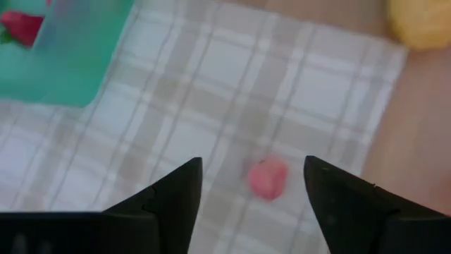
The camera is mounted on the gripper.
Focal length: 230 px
Input: How far are the fingers' ends from the red strawberry at column 22, row 24? (in inches)
Output: ~9.3 in.
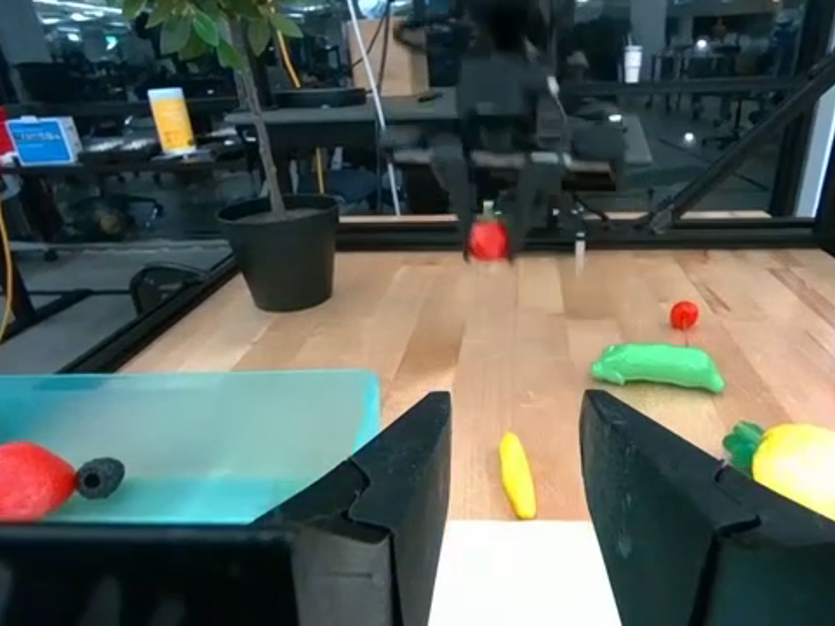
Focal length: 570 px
Input: How far are the fingers' ends from the red strawberry at column 20, row 484? (in inches)
Output: ~12.3 in.
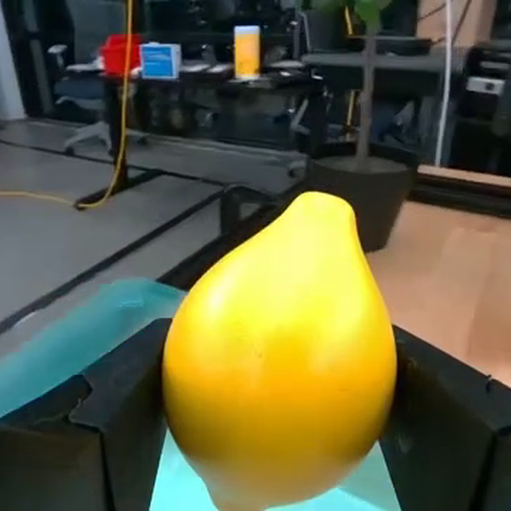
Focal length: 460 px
Input: How far are the fingers' ends from the yellow lemon? (in inches)
Output: ~1.4 in.
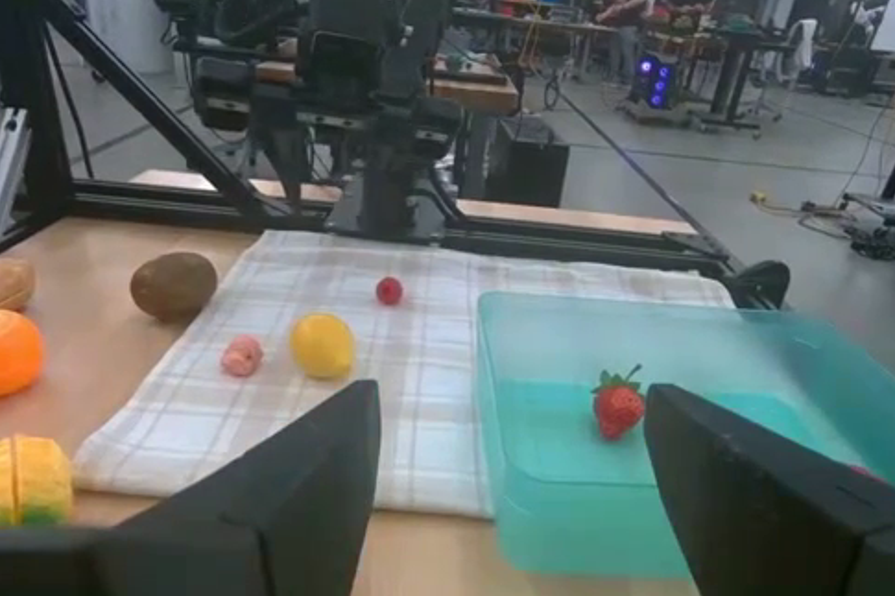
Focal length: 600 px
Input: How far are the fingers' ends from the strawberry at column 619, row 406? (in inches)
Output: ~11.4 in.
